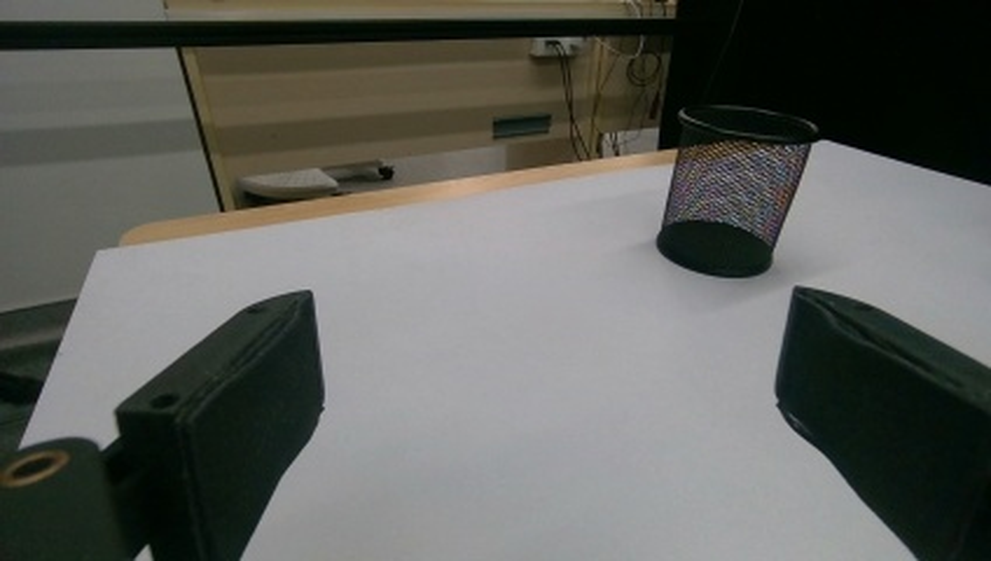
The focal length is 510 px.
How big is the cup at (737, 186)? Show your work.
True span ≈ 12.5 cm
Opposite edges: (722, 274), (751, 108)
Span in the image = √((751 - 722)² + (274 - 108)²) = 169 px
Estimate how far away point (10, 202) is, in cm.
111.5
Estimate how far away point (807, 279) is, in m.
0.35
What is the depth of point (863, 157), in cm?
60.5
